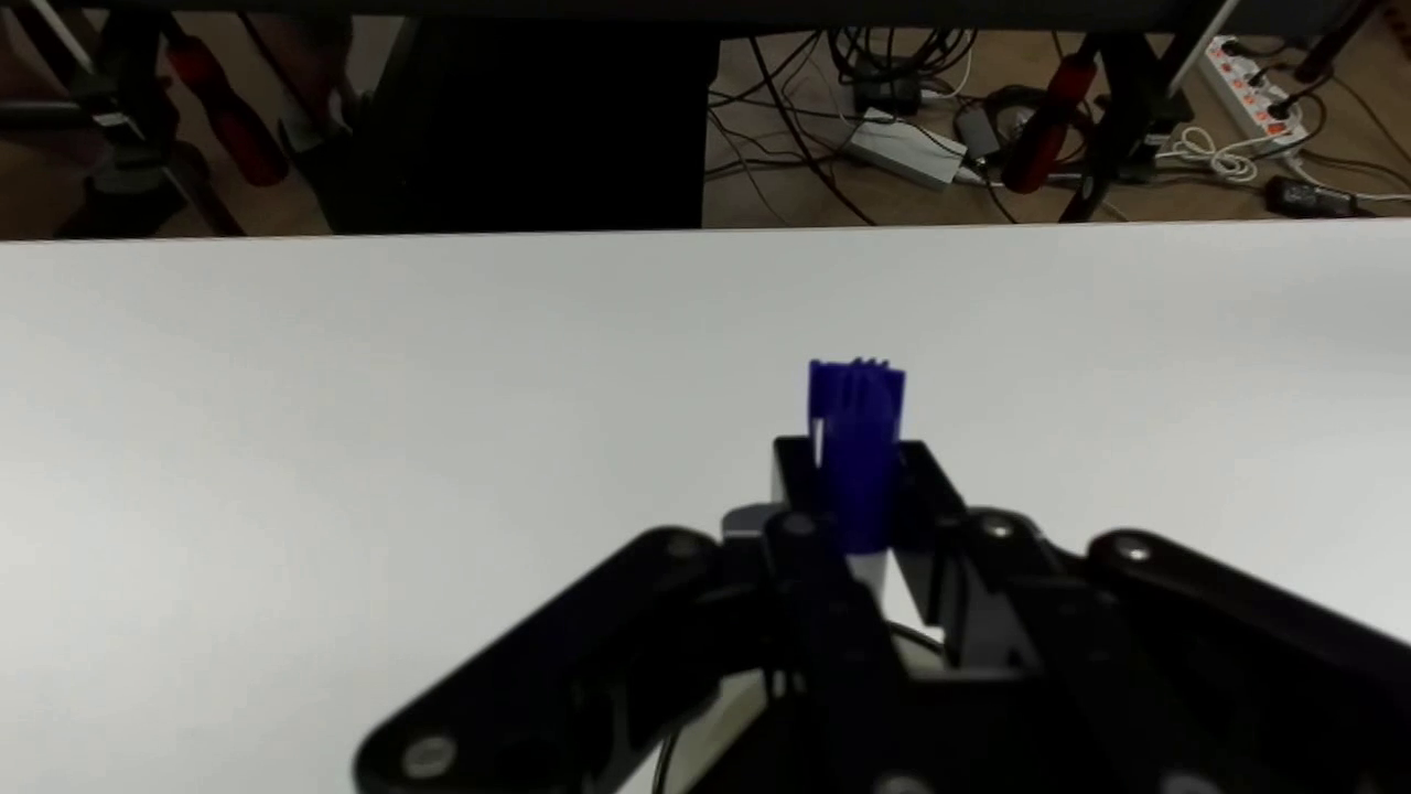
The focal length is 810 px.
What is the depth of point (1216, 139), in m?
1.853
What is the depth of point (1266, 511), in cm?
32.6
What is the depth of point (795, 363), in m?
0.349
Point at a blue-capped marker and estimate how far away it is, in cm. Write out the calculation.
Position in the image: (854, 389)
Edges: (817, 459), (899, 463)
Span in pixels = √((899 − 817)² + (463 − 459)²) = 82 px
Real span ≈ 1.6 cm
Distance = focal length × real span ÷ span in pixels = 810 × 1.6 ÷ 82 = 15.8 cm
